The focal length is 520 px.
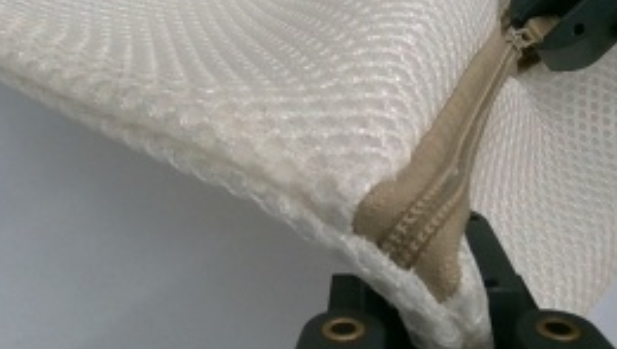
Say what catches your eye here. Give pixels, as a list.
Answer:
- zipper (459, 157)

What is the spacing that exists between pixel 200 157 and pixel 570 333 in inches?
2.45

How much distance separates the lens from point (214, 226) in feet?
0.453

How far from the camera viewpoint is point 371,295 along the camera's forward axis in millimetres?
82

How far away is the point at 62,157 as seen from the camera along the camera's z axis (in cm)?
14.2

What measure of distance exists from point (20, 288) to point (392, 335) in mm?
88

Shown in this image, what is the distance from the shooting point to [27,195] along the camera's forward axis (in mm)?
134

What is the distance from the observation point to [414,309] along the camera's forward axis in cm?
7.4

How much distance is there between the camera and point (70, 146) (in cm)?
14.4

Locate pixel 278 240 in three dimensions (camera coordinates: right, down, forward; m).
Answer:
(-0.007, 0.017, 0.130)

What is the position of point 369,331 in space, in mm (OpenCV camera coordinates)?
(8, 21, 67)

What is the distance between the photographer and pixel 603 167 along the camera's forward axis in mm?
170

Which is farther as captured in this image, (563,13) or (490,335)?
(563,13)

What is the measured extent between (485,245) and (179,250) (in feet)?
0.257

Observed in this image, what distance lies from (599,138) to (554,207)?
4.0 centimetres

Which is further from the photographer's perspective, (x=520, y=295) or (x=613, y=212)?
(x=613, y=212)

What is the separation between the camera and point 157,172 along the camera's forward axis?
0.474 ft

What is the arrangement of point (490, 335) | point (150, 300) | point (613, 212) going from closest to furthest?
point (490, 335) < point (150, 300) < point (613, 212)
